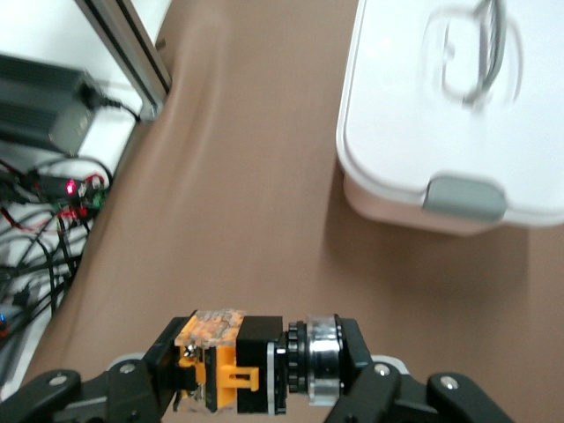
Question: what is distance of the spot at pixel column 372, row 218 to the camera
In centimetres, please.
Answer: The spot at pixel column 372, row 218 sits about 44.5 centimetres away.

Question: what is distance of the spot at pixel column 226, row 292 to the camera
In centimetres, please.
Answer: The spot at pixel column 226, row 292 sits about 42.8 centimetres away.

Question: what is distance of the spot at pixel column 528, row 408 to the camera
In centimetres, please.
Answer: The spot at pixel column 528, row 408 sits about 37.5 centimetres away.

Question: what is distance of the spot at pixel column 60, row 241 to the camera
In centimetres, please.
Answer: The spot at pixel column 60, row 241 sits about 44.5 centimetres away.

